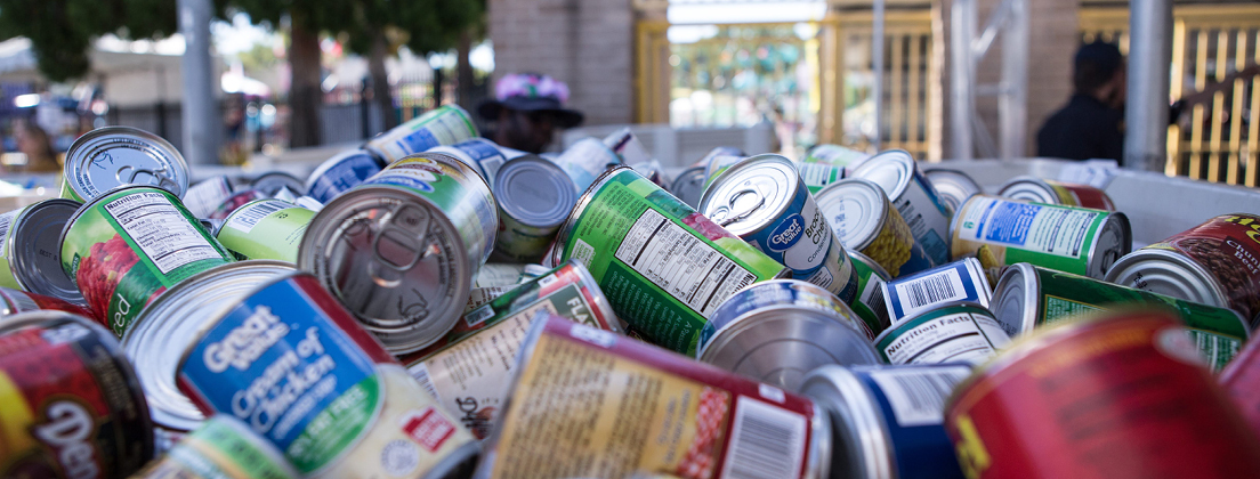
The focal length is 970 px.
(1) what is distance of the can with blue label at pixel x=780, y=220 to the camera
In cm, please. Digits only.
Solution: 53.2
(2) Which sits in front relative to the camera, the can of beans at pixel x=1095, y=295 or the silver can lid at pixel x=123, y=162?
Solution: can of beans
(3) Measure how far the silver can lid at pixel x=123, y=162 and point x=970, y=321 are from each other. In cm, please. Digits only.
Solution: 52.7
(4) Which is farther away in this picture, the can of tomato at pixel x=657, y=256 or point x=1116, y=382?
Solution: can of tomato at pixel x=657, y=256
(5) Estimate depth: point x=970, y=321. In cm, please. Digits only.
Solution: 46.0
